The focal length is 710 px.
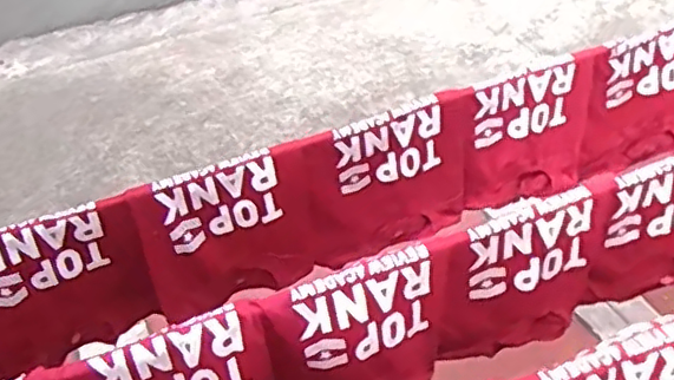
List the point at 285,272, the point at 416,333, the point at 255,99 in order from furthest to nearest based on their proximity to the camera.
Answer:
the point at 255,99, the point at 285,272, the point at 416,333

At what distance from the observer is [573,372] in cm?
97.3

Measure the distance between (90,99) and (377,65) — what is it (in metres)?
1.11

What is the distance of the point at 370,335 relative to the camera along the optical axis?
114.9 cm

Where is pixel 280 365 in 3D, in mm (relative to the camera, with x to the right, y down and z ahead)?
(-92, 283, 1133)

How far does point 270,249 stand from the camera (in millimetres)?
1487

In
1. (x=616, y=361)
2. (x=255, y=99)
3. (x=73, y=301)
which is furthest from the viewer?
(x=255, y=99)

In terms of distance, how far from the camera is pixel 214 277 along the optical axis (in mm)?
1467

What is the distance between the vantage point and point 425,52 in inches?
108.88

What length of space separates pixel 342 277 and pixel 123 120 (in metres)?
1.67

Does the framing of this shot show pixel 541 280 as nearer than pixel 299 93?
Yes

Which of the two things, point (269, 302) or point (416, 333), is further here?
point (416, 333)

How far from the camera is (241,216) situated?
139.2 cm

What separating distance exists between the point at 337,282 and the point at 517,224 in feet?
1.07

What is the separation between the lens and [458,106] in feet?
4.83

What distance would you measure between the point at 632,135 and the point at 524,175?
0.31 metres

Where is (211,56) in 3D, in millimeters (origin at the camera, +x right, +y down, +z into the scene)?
(-519, -556, 2901)

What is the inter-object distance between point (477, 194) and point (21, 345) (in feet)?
3.34

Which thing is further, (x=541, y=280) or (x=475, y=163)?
(x=475, y=163)

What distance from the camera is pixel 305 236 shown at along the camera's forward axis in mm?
1510

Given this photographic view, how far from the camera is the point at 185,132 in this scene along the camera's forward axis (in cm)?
250.6

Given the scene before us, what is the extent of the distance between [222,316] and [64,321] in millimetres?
485

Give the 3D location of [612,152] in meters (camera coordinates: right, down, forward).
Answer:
(0.661, -0.090, 1.744)
